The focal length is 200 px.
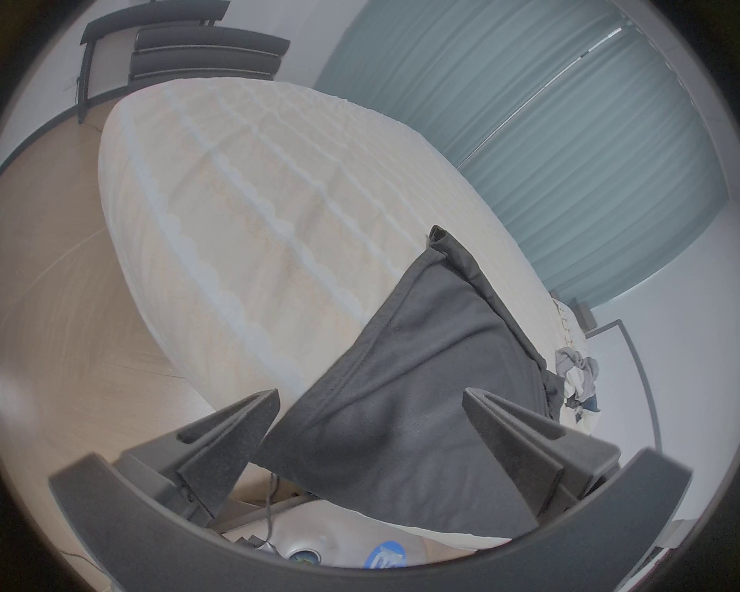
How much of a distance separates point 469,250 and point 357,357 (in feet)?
1.186

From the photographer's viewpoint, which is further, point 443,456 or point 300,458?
point 443,456

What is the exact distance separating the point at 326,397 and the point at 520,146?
1.779 metres

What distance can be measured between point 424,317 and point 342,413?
12.6cm

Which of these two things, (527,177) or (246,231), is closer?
(246,231)

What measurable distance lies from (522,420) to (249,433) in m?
0.105

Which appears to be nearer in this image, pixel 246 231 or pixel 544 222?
pixel 246 231

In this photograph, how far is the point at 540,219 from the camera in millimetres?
1165

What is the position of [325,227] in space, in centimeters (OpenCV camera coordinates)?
(-4.4, -6.7, 19.0)

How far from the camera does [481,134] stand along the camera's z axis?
3.521 ft

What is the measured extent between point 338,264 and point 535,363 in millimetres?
473

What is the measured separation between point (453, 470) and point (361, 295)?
0.619 ft

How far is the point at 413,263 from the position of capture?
0.787 ft

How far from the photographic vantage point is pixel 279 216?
0.164m

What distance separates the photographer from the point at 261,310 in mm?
125

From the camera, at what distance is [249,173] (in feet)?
0.536

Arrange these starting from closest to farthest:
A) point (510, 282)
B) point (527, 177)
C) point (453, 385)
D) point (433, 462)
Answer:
point (433, 462), point (453, 385), point (510, 282), point (527, 177)

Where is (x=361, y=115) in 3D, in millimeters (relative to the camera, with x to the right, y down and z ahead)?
(-26, -576, 504)

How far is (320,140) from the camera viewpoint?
26.9cm

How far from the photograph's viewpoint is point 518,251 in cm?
99.0

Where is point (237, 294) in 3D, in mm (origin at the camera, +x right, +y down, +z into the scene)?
(-89, -1, 120)

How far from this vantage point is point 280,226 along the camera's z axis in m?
0.160

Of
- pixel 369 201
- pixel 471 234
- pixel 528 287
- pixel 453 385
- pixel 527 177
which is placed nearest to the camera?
pixel 453 385
